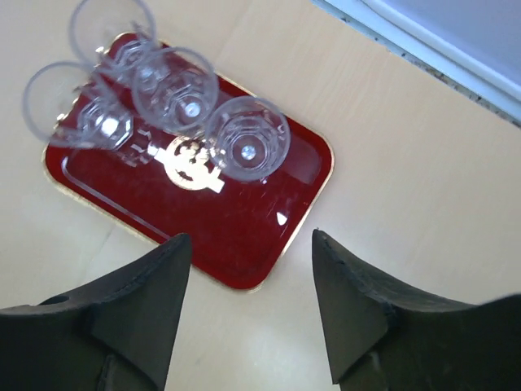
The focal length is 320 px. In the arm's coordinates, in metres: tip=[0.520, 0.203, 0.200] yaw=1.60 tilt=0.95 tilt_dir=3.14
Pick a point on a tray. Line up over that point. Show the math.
Tray: at (244, 236)
Spot straight below the gripper: (250, 230)
Gap right in the picture ≈ -0.006 m
Gap up in the picture ≈ -0.005 m
Picture right, in the arm's axes = (cos(yaw), sin(yaw)) = (cos(1.60), sin(1.60)) = (-0.029, 1.000)
Picture up, in the arm's axes = (-sin(yaw), cos(yaw)) = (-1.000, -0.029)
Move = gap right × picture right + gap up × picture up = -0.006 × (-0.029, 1.000) + (-0.005) × (-1.000, -0.029) = (0.005, -0.006) m
Target = tip + move = (0.520, 0.203) + (0.005, -0.006) = (0.525, 0.197) m
Distance to move = √(0.005² + (-0.006)²) = 0.008 m
Lined up to begin with (within 0.02 m)? 0.008 < 0.02, so yes
